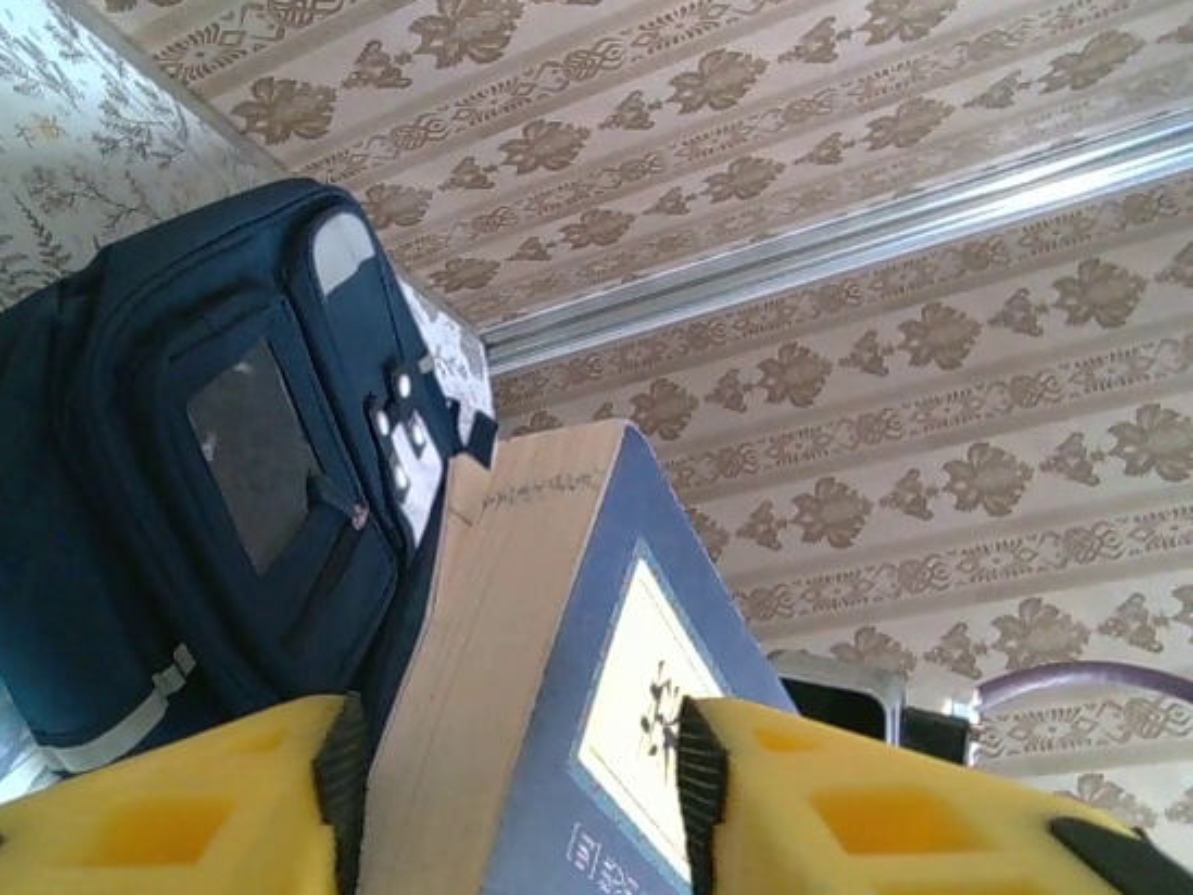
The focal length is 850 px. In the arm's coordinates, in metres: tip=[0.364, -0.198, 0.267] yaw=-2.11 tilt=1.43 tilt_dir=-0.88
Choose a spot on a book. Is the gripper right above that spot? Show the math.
Book: pixel (555, 709)
Spot straight below the gripper: (510, 739)
Offset right in the image ≈ 0.005 m
Offset up in the image ≈ 0.005 m
Image right, in the arm's axes = (cos(yaw), sin(yaw)) = (cos(-2.11), sin(-2.11)) = (-0.513, -0.858)
Image up, in the arm's axes = (-sin(yaw), cos(yaw)) = (0.858, -0.513)
Move = offset right × image right + offset up × image up = 0.005 × (-0.513, -0.858) + 0.005 × (0.858, -0.513) = (0.002, -0.007) m
Goal = tip + move = (0.364, -0.198) + (0.002, -0.007) = (0.366, -0.205) m
Length of the move = √(0.002² + (-0.007)²) = 0.007 m
Lined up (within 0.02 m)? 0.007 < 0.02, so yes
